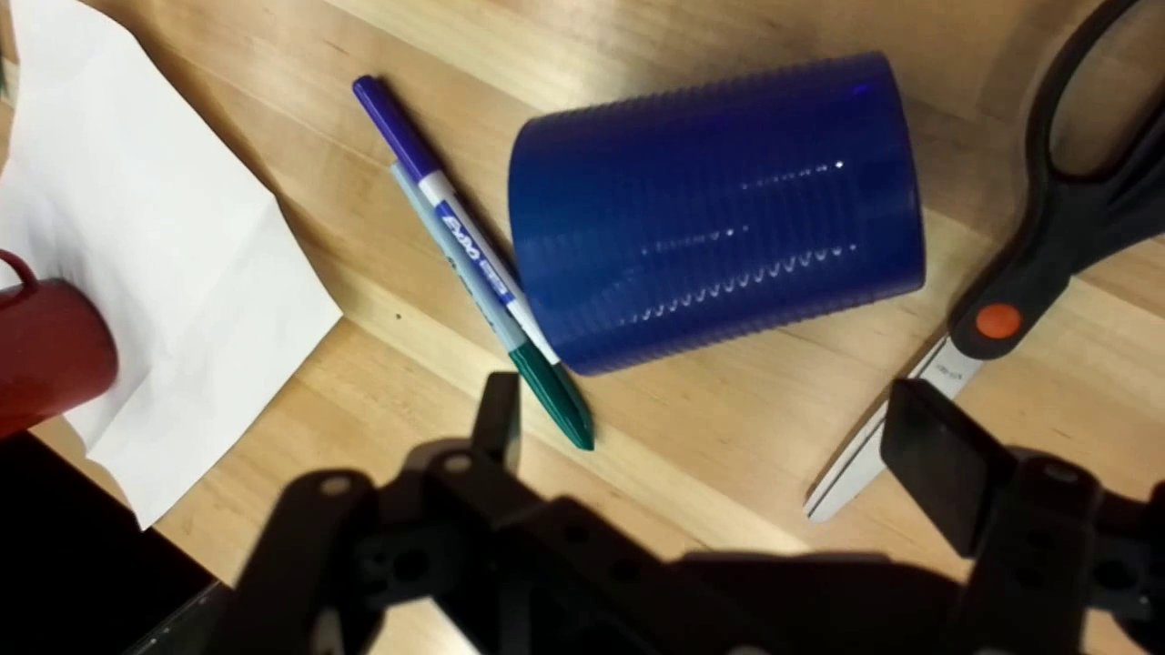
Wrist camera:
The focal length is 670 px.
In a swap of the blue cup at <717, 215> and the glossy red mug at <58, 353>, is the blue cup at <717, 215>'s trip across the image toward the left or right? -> left
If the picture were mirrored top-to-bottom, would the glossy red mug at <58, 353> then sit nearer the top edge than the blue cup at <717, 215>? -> yes
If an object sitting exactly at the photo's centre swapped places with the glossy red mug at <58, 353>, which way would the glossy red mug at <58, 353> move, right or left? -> right
